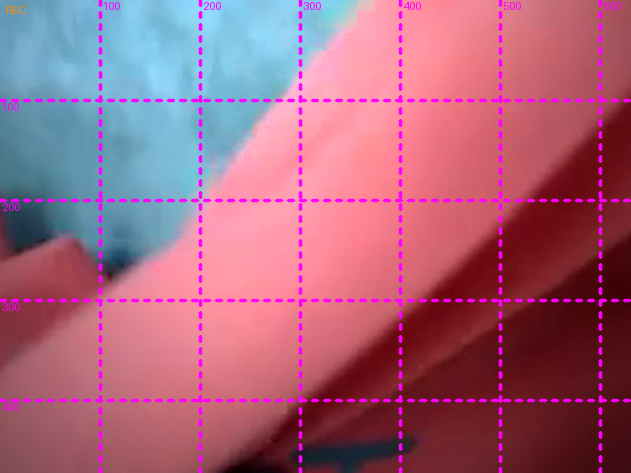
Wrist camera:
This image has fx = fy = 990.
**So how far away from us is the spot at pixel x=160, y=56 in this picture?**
10.7 centimetres.

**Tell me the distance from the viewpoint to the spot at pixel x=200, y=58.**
10.7 centimetres.

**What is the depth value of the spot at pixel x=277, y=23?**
10.6 centimetres.

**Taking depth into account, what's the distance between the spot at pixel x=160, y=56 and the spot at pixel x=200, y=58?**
0.4 centimetres.

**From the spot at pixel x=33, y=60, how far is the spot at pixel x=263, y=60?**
2.5 centimetres.

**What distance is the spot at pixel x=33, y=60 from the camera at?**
10.6 centimetres.

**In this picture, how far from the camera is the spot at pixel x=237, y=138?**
11.1 centimetres.

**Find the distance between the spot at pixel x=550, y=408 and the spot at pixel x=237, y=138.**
4.5 centimetres.

